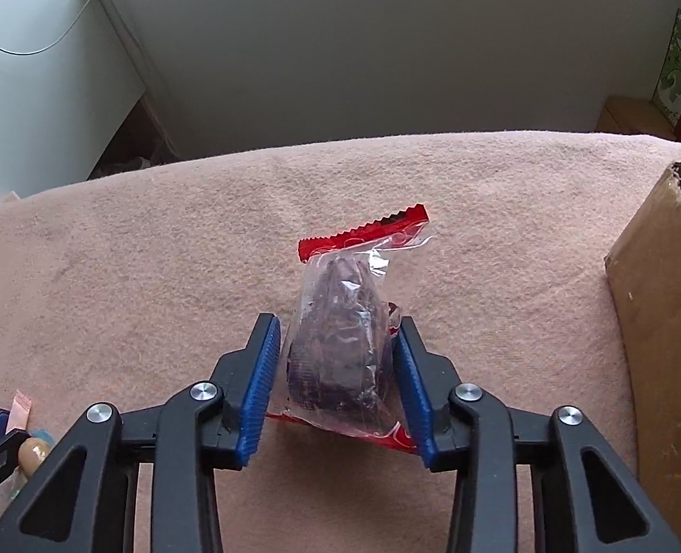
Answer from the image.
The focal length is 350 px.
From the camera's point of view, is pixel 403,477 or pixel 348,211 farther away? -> I'd go with pixel 348,211.
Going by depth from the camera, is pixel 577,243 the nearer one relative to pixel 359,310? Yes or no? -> no
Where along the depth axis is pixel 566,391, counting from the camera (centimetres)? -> About 10.5 centimeters.
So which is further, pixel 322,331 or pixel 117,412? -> I think pixel 322,331.
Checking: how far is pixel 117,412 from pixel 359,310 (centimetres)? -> roughly 6.9 centimeters
